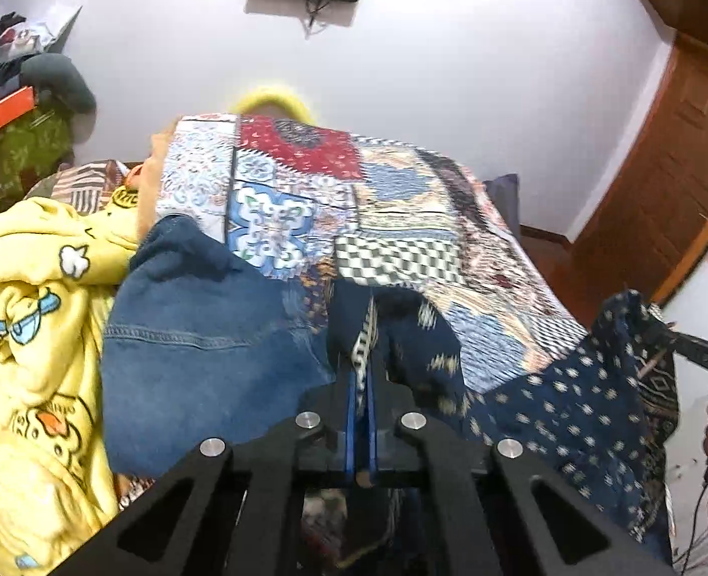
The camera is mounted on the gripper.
What's the 3D distance the point at (242, 424) to the point at (435, 527) (centimetres)? Answer: 22.7
Please determine how far apart the point at (565, 108) and the point at (541, 174) are. Measure in centimetres. Answer: 44.7
Does the point at (145, 97) appear closer to the camera than the point at (370, 216) in this picture? (yes/no) Answer: No
please estimate depth for the point at (565, 108)
Measure in centimetres. Answer: 116.1
In terms of distance from the camera, does the point at (242, 424) exceed the point at (528, 171)? (yes/no) Answer: No
